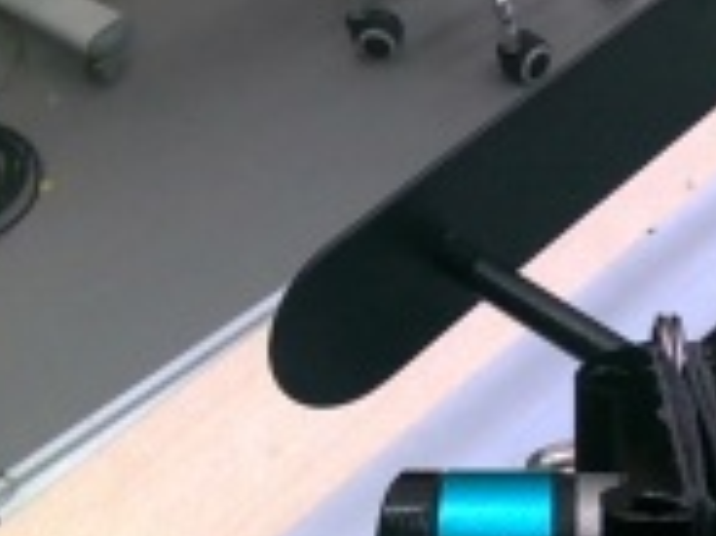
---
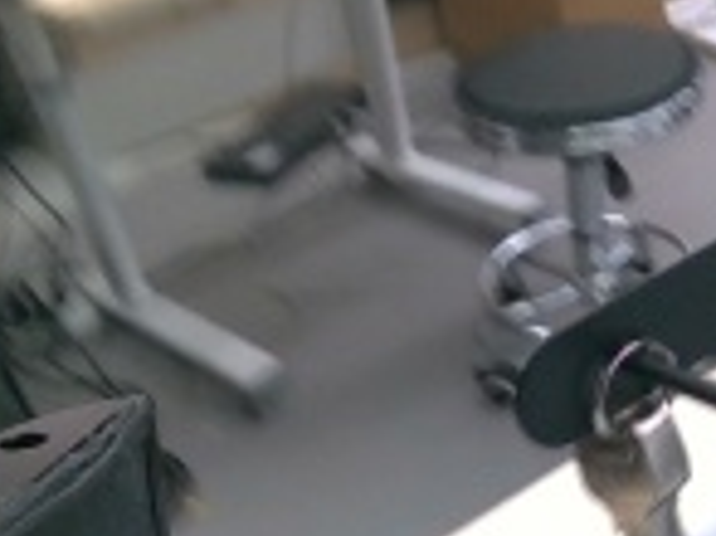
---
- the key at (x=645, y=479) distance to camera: 20.9 cm
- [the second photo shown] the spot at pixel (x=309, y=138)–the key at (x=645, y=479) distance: 215.8 cm
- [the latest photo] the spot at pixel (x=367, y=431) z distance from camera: 158.0 cm
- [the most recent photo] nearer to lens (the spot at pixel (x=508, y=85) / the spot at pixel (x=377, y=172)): the spot at pixel (x=508, y=85)
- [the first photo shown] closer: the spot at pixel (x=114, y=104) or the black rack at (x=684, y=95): the black rack at (x=684, y=95)
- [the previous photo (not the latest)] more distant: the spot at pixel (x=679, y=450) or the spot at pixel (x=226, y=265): the spot at pixel (x=226, y=265)
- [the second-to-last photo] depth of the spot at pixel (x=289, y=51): 153.4 cm
